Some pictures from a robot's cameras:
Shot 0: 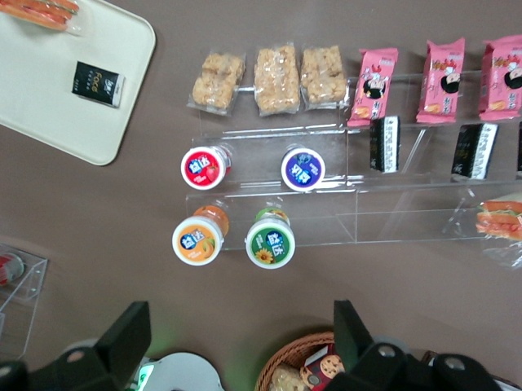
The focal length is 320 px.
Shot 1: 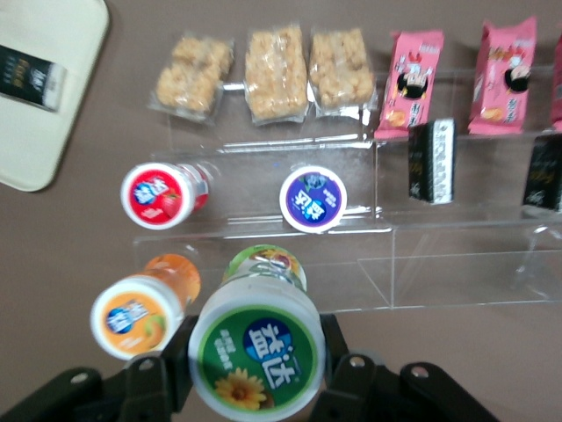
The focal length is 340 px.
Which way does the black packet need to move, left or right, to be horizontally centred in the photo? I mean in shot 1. left
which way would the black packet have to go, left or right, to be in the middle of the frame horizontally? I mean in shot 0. left
